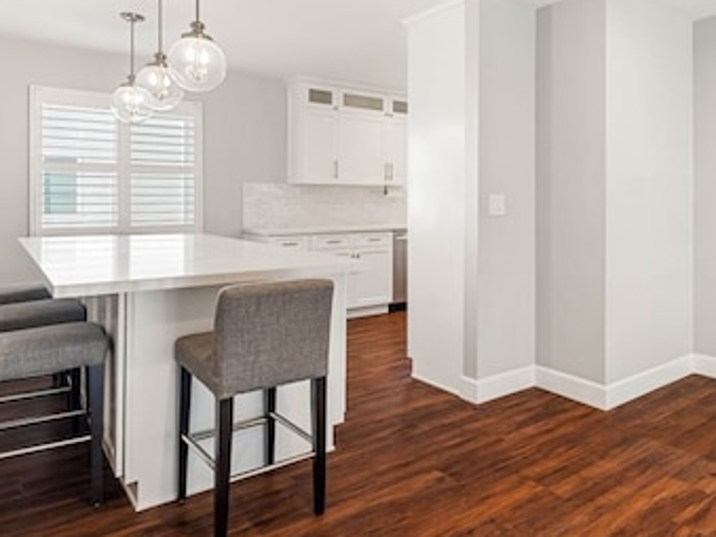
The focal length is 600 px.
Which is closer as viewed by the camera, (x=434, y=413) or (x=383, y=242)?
(x=434, y=413)

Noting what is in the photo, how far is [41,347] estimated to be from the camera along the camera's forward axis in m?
2.43

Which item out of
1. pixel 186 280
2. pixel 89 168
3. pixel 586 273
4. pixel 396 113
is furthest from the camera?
pixel 396 113

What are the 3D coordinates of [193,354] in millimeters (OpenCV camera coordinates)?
(-551, 296, 2323)

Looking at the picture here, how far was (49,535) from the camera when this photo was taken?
240cm

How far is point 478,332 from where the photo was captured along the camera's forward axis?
3472 mm

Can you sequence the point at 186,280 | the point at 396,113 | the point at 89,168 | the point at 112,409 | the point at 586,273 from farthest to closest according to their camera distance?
the point at 396,113
the point at 89,168
the point at 586,273
the point at 112,409
the point at 186,280

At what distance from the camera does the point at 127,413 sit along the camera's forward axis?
2.49 m

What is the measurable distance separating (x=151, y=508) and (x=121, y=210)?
11.7 ft

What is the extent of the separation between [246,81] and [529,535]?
198 inches

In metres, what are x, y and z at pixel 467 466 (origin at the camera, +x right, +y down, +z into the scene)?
(0.51, 0.88, 2.69)

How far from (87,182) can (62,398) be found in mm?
2170

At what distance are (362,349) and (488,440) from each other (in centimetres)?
204

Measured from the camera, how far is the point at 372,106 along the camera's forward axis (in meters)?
6.35

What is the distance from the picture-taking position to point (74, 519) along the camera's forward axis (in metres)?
2.50

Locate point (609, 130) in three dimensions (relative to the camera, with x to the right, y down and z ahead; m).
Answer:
(1.43, -0.78, 3.15)

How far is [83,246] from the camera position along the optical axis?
3850 millimetres

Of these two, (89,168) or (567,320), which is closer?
(567,320)

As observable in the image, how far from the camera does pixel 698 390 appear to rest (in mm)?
3437

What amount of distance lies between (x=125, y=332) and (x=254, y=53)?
11.2 feet

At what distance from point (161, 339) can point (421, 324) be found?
6.12 feet

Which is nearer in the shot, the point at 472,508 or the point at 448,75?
the point at 472,508

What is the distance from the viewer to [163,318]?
98.9 inches
